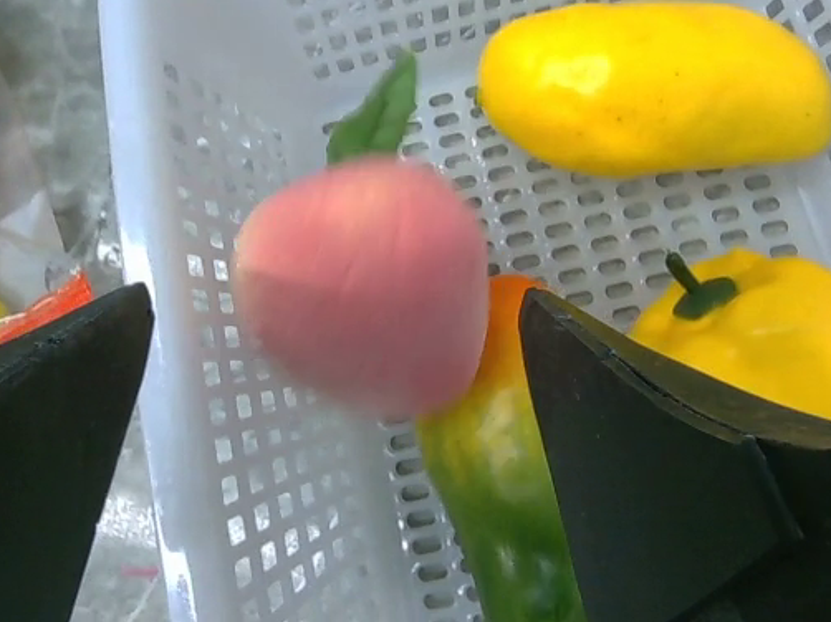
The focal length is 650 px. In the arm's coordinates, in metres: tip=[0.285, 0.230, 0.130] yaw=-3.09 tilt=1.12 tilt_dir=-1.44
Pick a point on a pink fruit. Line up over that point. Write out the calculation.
Pink fruit: pixel (363, 287)
Going straight down, the gripper lands at: (348, 314)
Error right in the image ≈ 0.004 m
Error up in the image ≈ 0.007 m
Image right, in the arm's axes = (cos(yaw), sin(yaw)) = (cos(-3.09), sin(-3.09)) = (-0.999, -0.052)
Image up, in the arm's axes = (-sin(yaw), cos(yaw)) = (0.052, -0.999)
Move = error right × image right + error up × image up = 0.004 × (-0.999, -0.052) + 0.007 × (0.052, -0.999) = (-0.004, -0.007) m
New position = tip + move = (0.285, 0.230) + (-0.004, -0.007) = (0.281, 0.223) m
Distance to move = √((-0.004)² + (-0.007)²) = 0.008 m
Lined up already (within 0.02 m)? 0.008 < 0.02, so yes
